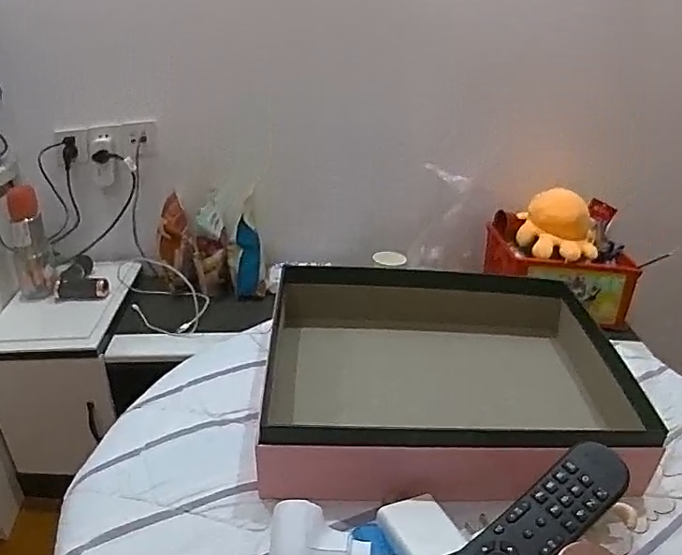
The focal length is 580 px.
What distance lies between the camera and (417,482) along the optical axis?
13.79 inches

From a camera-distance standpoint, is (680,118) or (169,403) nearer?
(169,403)

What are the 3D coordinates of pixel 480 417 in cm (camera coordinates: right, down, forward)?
(11.1, 10.7, 43.6)

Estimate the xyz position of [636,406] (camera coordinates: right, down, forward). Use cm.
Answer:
(22.6, 8.6, 38.9)

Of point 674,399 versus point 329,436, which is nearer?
point 329,436

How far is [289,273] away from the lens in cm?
54.5

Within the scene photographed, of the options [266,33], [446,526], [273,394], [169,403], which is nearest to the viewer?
[446,526]

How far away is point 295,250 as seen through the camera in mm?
1397

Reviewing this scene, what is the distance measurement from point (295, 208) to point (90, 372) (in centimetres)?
59.6

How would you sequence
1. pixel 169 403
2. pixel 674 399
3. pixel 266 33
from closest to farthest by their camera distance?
pixel 169 403 → pixel 674 399 → pixel 266 33

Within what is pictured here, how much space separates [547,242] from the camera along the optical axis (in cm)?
120.7

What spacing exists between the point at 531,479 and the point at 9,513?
1.238 m

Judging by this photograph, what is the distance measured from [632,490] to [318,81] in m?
1.083

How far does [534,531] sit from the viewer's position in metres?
0.289

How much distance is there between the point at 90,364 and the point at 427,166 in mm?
808

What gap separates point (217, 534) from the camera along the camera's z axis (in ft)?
1.050

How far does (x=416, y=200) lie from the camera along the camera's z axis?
135.3 centimetres

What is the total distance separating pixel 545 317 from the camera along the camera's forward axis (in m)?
0.561

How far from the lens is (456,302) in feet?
1.832

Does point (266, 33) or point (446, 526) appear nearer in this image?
point (446, 526)

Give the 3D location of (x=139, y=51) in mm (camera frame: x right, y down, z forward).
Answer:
(-428, -527, 1179)

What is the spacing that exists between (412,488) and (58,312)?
1.021 meters

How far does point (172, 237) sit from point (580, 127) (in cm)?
99.1
